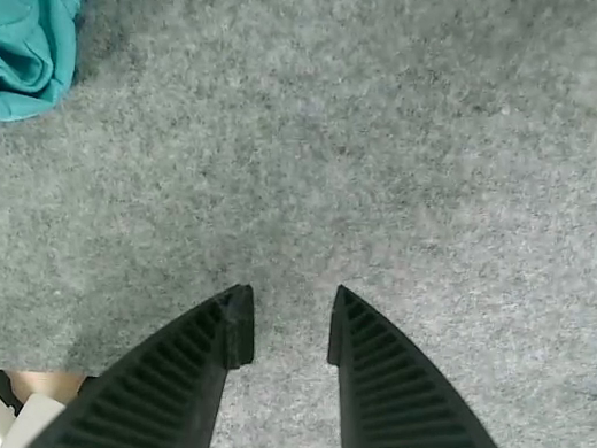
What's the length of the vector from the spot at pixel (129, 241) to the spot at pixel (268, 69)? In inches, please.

3.7

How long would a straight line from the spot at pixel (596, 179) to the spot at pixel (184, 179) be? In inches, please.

6.7

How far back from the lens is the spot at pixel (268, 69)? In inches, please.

7.7

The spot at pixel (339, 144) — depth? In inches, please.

8.3

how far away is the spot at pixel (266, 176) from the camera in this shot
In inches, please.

8.4

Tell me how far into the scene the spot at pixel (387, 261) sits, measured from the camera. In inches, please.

9.2

